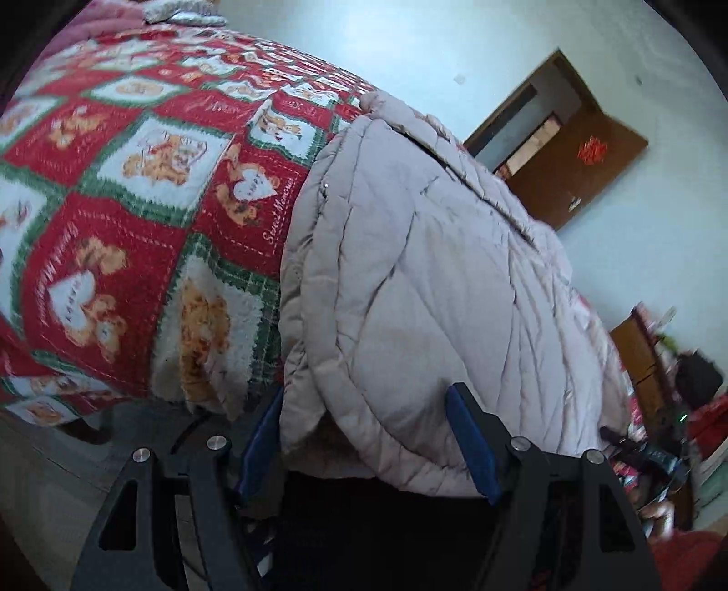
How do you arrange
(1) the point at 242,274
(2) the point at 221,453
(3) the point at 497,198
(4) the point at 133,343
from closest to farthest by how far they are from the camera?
(2) the point at 221,453, (4) the point at 133,343, (1) the point at 242,274, (3) the point at 497,198

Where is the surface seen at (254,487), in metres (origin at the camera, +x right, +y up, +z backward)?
(-0.032, -0.049, -0.065)

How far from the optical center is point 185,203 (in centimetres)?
11.5

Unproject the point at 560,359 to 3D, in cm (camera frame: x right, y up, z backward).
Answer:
(19.0, -4.4, -22.9)

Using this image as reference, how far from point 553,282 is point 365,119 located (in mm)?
318

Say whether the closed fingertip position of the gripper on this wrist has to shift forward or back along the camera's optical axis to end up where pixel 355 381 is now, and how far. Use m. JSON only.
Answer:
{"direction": "back", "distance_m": 0.024}

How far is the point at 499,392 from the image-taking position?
0.153 metres

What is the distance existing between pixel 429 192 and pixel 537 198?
2.750 metres

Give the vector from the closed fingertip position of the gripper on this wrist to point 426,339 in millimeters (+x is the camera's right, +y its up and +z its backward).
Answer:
(28, 23, -2)

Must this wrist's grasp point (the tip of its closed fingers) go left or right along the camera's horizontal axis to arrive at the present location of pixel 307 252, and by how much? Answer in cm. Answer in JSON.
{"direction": "left", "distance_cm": 2.7}

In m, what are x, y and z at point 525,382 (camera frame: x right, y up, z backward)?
(0.112, -0.048, -0.174)

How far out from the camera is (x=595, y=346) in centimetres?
34.4

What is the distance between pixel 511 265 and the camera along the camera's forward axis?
238mm

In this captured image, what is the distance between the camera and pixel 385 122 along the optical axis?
0.924 ft

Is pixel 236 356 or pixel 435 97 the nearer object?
pixel 236 356

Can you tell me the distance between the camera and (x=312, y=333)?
0.355 ft

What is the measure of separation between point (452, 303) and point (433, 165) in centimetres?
19.9

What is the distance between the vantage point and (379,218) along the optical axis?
15.9 centimetres

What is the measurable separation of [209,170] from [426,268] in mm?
140

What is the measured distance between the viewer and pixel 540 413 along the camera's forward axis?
0.179 m

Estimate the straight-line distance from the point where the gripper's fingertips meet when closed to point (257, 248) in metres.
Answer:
0.091

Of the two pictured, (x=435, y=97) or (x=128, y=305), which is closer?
(x=128, y=305)

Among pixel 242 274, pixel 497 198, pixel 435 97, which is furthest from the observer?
pixel 435 97

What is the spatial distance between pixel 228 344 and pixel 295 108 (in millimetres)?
267

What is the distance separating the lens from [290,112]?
0.744ft

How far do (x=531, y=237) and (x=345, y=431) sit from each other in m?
0.416
